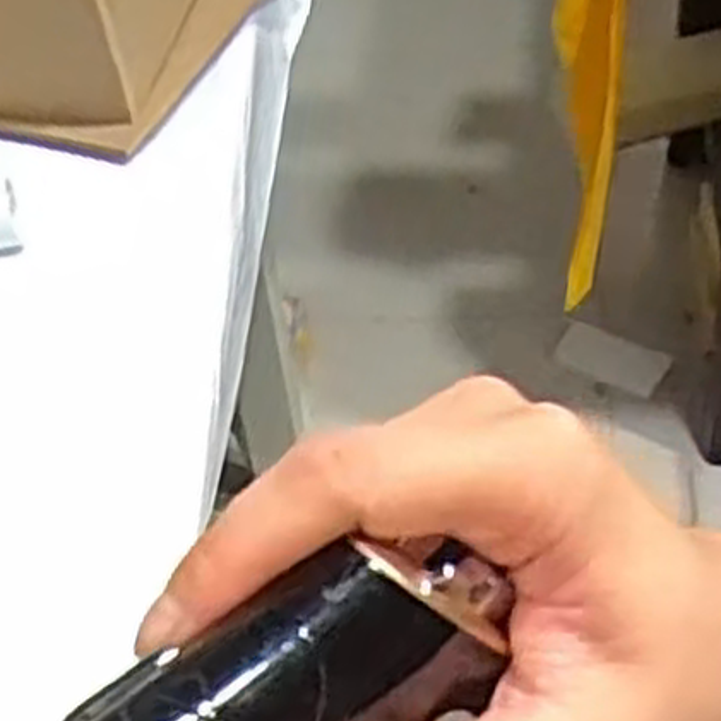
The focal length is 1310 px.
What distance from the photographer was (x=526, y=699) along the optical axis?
23.4 centimetres

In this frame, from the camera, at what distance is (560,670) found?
235 millimetres

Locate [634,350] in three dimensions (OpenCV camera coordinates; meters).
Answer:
(0.323, -0.011, 1.578)

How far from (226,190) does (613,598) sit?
551mm

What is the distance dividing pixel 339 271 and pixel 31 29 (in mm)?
925

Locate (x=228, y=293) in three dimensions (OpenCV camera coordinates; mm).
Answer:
(-71, -36, 705)

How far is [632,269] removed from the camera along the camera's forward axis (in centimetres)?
183.0

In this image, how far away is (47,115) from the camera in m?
0.789

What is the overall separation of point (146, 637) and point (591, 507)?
8.1 centimetres

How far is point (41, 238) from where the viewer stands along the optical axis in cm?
70.4

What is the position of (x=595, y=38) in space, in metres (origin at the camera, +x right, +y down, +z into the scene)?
(0.188, -0.258, 1.081)

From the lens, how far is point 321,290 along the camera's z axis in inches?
64.45

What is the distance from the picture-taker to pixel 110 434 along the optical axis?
2.047 feet

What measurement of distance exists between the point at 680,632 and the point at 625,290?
1.658 metres

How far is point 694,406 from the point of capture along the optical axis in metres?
1.479

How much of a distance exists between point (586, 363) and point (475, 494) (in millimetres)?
1373

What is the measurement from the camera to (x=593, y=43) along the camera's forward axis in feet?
3.530
